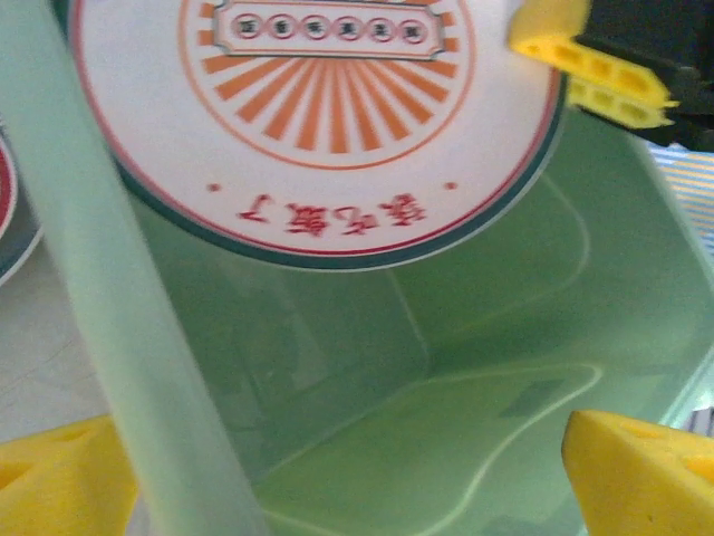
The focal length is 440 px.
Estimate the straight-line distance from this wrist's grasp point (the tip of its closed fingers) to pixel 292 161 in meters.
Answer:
0.091

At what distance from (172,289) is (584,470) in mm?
233

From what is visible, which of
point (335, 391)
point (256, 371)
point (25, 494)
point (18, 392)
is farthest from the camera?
point (335, 391)

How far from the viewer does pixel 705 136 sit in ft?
0.482

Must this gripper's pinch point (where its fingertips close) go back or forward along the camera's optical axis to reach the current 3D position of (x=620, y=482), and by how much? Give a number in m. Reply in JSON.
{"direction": "back", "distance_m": 0.017}

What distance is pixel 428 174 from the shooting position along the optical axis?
0.501 ft

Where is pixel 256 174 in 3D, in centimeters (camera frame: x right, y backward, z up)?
(-3.1, -14.2, 3.1)

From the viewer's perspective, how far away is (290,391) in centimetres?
27.6

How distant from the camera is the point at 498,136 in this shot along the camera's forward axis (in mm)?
158

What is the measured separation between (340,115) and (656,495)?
0.438ft

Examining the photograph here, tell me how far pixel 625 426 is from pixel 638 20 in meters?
0.123

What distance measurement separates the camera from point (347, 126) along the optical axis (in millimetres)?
153

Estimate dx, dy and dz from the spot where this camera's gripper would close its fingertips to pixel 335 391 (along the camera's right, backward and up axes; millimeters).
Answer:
(-11, -198, -46)

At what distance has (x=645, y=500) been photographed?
0.069 meters

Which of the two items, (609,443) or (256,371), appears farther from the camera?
(256,371)

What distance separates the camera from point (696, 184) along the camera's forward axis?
0.461 meters

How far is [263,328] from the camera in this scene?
281 mm

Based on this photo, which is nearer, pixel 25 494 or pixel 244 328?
pixel 25 494

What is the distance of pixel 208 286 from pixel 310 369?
85 mm

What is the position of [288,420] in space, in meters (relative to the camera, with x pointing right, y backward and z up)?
(-0.038, -0.269, -0.093)

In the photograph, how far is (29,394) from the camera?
21.3cm

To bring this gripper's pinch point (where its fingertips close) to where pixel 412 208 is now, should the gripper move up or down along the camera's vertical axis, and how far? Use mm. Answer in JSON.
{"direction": "up", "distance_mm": 56}

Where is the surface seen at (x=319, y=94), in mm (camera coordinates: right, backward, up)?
(-11, -153, 61)

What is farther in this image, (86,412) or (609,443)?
(86,412)

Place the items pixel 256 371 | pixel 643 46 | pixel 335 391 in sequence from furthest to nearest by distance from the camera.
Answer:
pixel 335 391, pixel 256 371, pixel 643 46

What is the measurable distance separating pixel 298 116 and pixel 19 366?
0.619ft

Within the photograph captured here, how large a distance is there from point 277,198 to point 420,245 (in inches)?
1.93
